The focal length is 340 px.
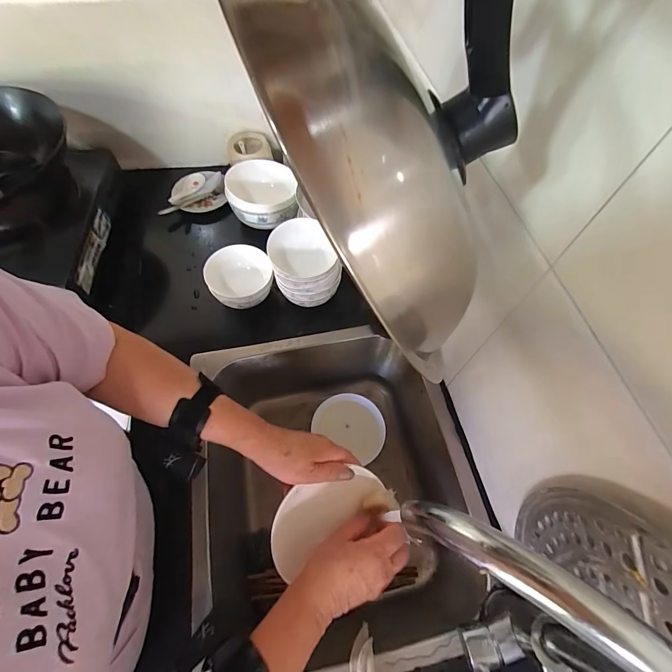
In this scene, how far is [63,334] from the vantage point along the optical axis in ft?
0.963

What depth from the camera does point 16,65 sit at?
622 millimetres

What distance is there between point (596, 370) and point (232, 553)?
0.607 meters

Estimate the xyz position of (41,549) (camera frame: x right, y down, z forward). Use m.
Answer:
(-0.188, 0.137, 0.217)

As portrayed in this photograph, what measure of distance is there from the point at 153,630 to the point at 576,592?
504mm

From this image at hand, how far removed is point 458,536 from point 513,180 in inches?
11.86

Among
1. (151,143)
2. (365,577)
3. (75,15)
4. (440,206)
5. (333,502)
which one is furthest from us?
(151,143)

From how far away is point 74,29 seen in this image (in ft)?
1.892

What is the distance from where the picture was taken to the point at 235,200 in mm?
632

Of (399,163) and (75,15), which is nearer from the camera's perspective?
(399,163)

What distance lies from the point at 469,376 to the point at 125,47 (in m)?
0.792

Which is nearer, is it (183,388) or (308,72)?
(308,72)

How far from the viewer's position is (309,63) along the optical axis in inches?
6.26

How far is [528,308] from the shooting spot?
12.62 inches

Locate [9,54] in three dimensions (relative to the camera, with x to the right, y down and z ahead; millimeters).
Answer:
(-590, -509, 615)

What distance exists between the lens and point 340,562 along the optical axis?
13.64 inches

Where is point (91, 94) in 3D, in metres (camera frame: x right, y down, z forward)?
(-0.478, -0.472, 0.664)

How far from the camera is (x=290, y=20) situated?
0.151 metres

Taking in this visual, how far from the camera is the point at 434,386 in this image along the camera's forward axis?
534 millimetres

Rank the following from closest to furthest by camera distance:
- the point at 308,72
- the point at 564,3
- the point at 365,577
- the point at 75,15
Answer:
the point at 308,72 → the point at 564,3 → the point at 365,577 → the point at 75,15

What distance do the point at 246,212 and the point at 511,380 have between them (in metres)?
0.529

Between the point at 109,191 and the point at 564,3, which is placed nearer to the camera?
the point at 564,3
